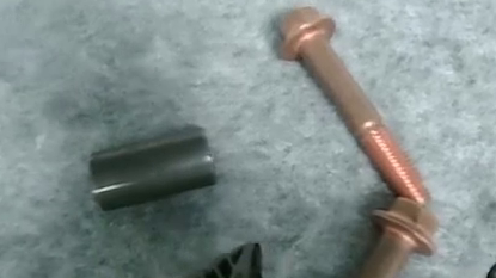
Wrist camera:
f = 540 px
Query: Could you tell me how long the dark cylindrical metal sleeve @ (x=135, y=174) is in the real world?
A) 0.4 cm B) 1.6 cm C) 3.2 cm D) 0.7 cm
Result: C
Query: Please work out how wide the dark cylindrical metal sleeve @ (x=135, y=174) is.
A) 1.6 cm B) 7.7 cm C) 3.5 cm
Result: A
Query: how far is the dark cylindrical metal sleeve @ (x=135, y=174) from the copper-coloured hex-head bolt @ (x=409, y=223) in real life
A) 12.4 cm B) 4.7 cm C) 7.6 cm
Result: C
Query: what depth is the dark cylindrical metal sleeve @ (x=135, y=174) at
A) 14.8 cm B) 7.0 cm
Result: A
